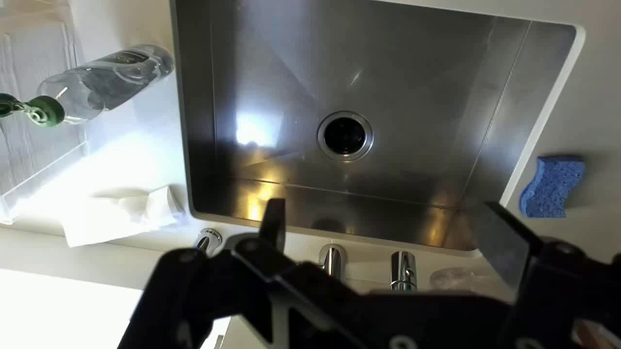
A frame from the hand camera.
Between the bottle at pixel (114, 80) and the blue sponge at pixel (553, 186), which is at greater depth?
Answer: The blue sponge
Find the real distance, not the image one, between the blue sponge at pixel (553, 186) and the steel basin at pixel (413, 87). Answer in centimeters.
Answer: 29.8 cm
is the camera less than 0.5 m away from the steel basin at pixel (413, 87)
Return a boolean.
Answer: False
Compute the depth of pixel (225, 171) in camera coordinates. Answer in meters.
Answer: 0.836 m
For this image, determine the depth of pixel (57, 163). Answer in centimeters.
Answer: 57.9 cm
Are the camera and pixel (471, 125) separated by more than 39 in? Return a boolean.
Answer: False
